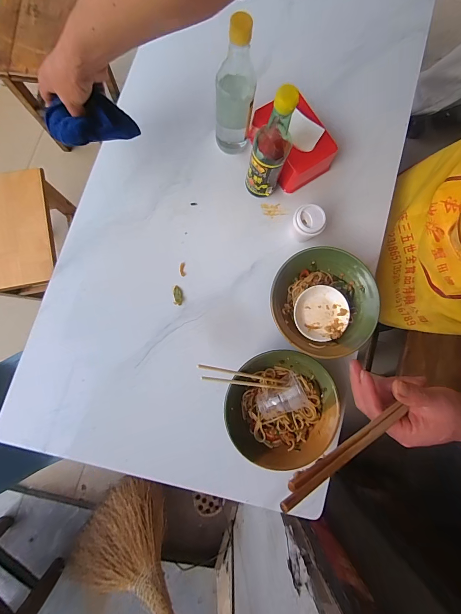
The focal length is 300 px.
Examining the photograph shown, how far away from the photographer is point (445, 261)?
1.809 ft

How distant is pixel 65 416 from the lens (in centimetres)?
55.6

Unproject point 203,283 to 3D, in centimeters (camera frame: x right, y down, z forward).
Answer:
(-5.0, -4.8, 58.4)

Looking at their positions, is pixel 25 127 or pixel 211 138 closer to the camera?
pixel 211 138

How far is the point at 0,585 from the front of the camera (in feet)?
3.598

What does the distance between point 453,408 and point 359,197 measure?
43.4 cm

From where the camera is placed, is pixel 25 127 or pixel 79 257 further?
pixel 25 127

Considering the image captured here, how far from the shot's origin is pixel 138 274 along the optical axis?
1.885 feet

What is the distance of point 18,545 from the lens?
110.3cm

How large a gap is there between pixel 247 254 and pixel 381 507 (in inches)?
41.08

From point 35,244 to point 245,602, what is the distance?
1.053 metres

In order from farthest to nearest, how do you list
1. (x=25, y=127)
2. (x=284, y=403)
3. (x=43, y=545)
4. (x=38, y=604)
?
1. (x=25, y=127)
2. (x=43, y=545)
3. (x=38, y=604)
4. (x=284, y=403)

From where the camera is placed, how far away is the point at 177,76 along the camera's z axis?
60.2 centimetres

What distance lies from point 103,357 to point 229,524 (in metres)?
0.868

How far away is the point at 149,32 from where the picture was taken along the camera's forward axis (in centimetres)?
31.8

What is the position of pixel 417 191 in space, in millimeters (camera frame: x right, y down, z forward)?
(416, -259, 642)

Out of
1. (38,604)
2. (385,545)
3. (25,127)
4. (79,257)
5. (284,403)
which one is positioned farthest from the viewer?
(25,127)

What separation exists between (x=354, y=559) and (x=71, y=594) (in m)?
1.053

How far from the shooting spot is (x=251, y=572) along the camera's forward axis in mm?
837

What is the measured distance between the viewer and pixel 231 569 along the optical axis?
3.109 ft

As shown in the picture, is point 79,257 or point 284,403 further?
point 79,257

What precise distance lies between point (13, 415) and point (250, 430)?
40.9 centimetres

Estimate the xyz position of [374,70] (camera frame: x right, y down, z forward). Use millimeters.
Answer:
(327, -539, 645)
